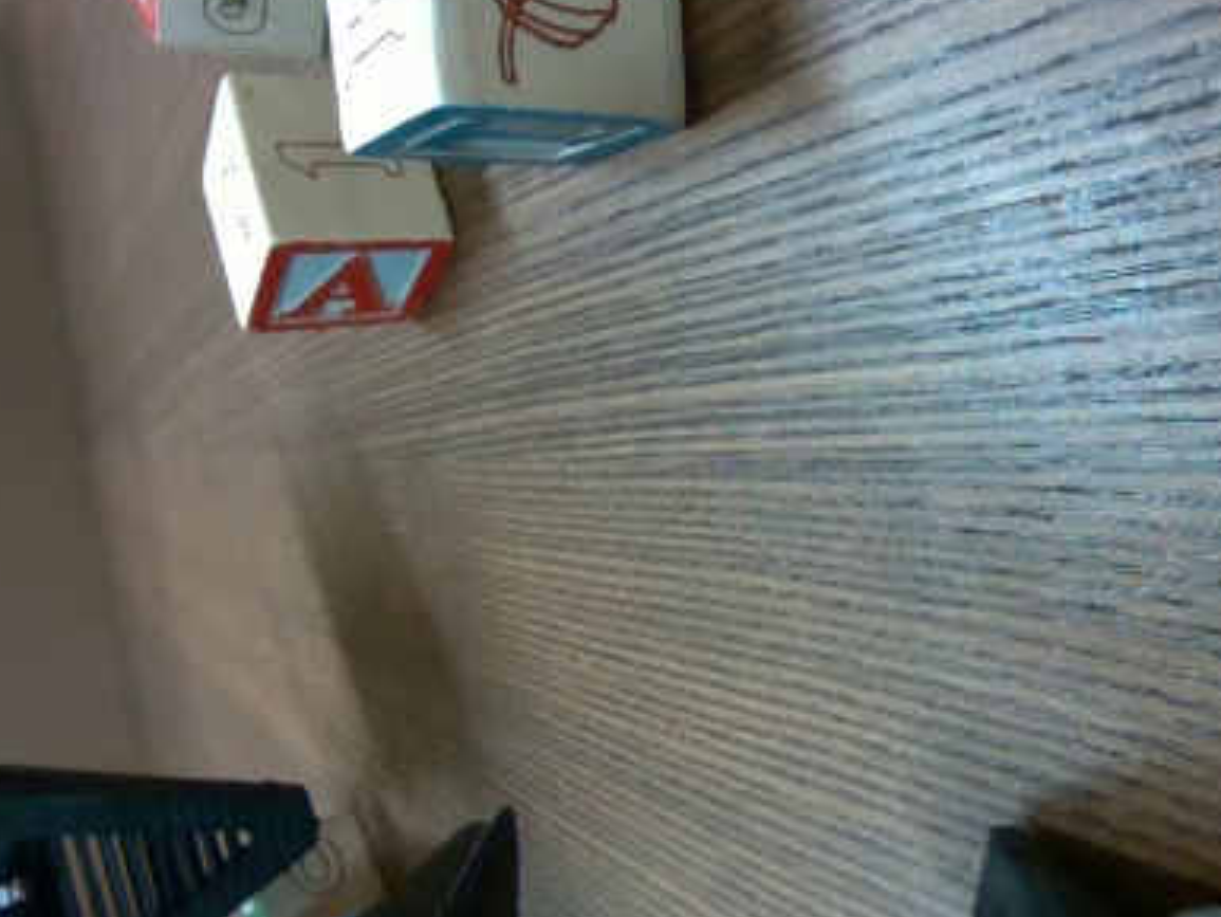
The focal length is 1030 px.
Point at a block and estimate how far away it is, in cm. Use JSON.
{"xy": [328, 217], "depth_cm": 15.7}
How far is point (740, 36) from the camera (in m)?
0.104
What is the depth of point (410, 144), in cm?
11.4
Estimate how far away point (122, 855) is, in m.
0.236
